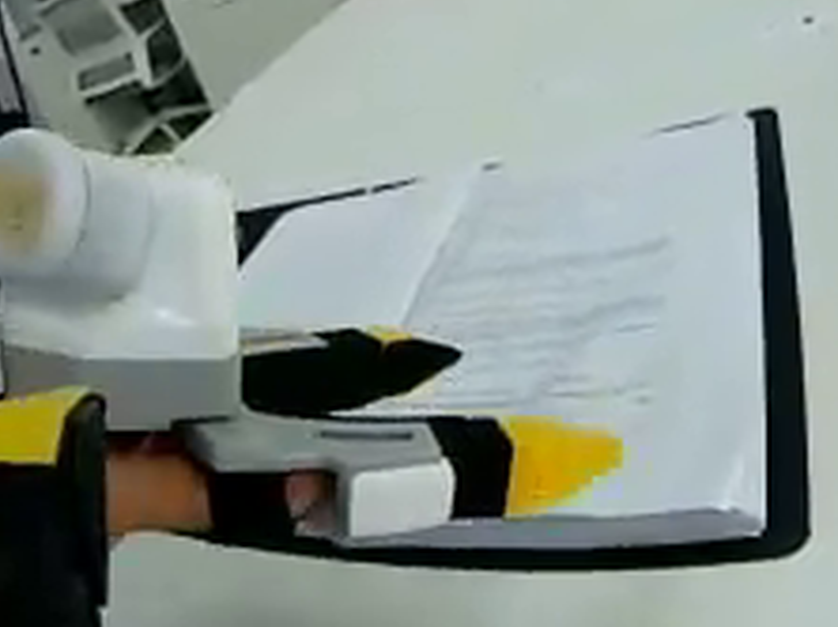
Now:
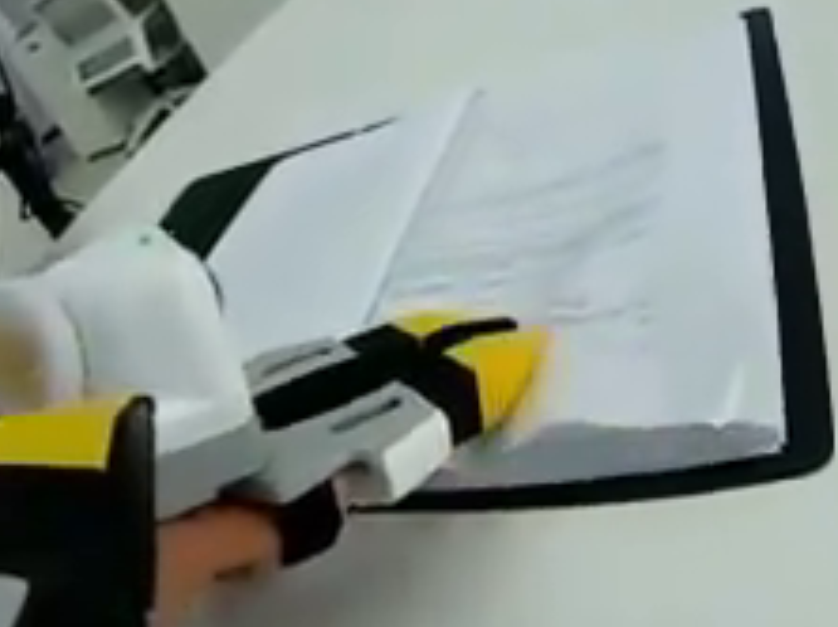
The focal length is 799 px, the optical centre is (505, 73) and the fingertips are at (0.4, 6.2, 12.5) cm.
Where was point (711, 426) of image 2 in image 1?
[714, 510]
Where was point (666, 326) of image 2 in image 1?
[663, 408]
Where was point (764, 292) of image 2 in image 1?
[755, 384]
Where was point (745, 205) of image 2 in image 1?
[743, 300]
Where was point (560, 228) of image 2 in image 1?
[567, 304]
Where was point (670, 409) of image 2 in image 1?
[666, 490]
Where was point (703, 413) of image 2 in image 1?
[704, 497]
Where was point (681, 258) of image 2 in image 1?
[681, 346]
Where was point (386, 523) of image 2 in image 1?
[393, 572]
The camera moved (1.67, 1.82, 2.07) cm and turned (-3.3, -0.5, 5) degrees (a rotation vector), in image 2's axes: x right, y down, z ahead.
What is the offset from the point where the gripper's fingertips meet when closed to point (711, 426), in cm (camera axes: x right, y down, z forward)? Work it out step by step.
Same point in image 1: (714, 510)
Lens distortion: too large to triangulate
Depth ~ 22.3 cm
Right of the camera ~ 6.3 cm
Down from the camera ~ 10.9 cm
Offset = (right, down, depth) - fingertips = (6.3, 10.9, 22.3) - (0.4, 6.2, 12.5) = (5.9, 4.7, 9.8) cm
If I closed now, would that point be between the fingertips? no
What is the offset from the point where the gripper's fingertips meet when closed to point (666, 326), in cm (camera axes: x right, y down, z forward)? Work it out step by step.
Same point in image 1: (663, 408)
Lens distortion: too large to triangulate
Depth ~ 27.0 cm
Right of the camera ~ 5.7 cm
Down from the camera ~ 9.0 cm
Offset = (right, down, depth) - fingertips = (5.7, 9.0, 27.0) - (0.4, 6.2, 12.5) = (5.3, 2.8, 14.5) cm
If I closed now, would that point be between the fingertips? no
